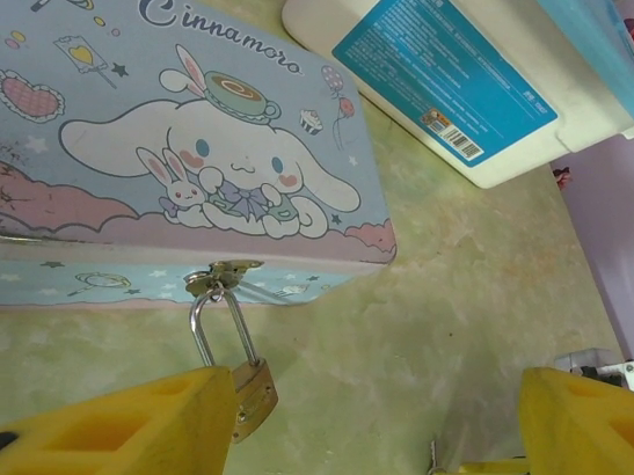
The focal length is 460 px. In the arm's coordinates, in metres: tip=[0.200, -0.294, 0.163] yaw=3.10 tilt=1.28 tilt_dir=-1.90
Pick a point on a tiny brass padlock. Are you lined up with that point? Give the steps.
Tiny brass padlock: pixel (253, 388)
Where the gripper would land if lowered straight down: (124, 454)
Gap right in the picture ≈ 0.041 m
Gap up in the picture ≈ 0.031 m
Picture right, in the arm's axes = (cos(yaw), sin(yaw)) = (cos(3.10), sin(3.10)) = (-0.999, 0.042)
Picture up, in the arm's axes = (-sin(yaw), cos(yaw)) = (-0.042, -0.999)
Move = gap right · picture right + gap up · picture up = 0.041 · (-0.999, 0.042) + 0.031 · (-0.042, -0.999) = (-0.042, -0.029) m
Target = tip + move = (0.200, -0.294) + (-0.042, -0.029) = (0.158, -0.323) m
Length of the move = √((-0.042)² + (-0.029)²) = 0.051 m
Lined up (within 0.02 m)? 0.051 ≥ 0.02, so no
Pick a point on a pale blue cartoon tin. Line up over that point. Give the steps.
Pale blue cartoon tin: pixel (174, 139)
Where the gripper would land if lowered straight down: (124, 454)
Gap right in the picture ≈ -0.040 m, after correcting for the viewing angle (in raw pixels, the point is right of the landing spot)
Gap up in the picture ≈ 0.094 m
Picture right, in the arm's axes = (cos(yaw), sin(yaw)) = (cos(3.10), sin(3.10)) = (-0.999, 0.042)
Picture up, in the arm's axes = (-sin(yaw), cos(yaw)) = (-0.042, -0.999)
Move = gap right · picture right + gap up · picture up = -0.040 · (-0.999, 0.042) + 0.094 · (-0.042, -0.999) = (0.036, -0.096) m
Target = tip + move = (0.200, -0.294) + (0.036, -0.096) = (0.236, -0.390) m
Length of the move = √(0.036² + (-0.096)²) = 0.103 m
Lined up before moving (within 0.02 m)? 0.103 ≥ 0.02, so no
